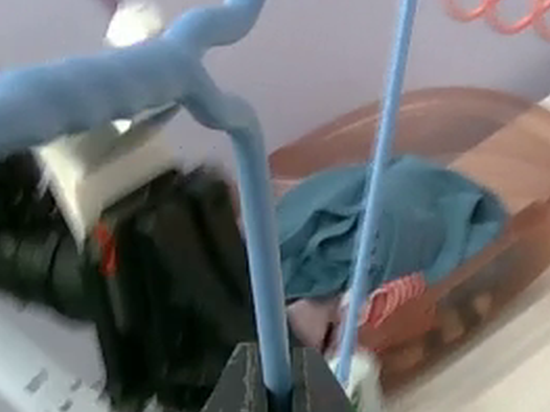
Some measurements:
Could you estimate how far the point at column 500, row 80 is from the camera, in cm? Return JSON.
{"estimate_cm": 104.3}
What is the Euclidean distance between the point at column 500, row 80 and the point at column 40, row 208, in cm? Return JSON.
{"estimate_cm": 79.4}
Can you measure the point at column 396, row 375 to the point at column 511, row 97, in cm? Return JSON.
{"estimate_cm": 31.0}
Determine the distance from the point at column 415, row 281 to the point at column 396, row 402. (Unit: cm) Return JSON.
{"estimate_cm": 12.4}
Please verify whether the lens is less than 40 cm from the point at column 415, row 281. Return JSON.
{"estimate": false}
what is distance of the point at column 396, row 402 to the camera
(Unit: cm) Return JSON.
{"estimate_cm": 72.5}
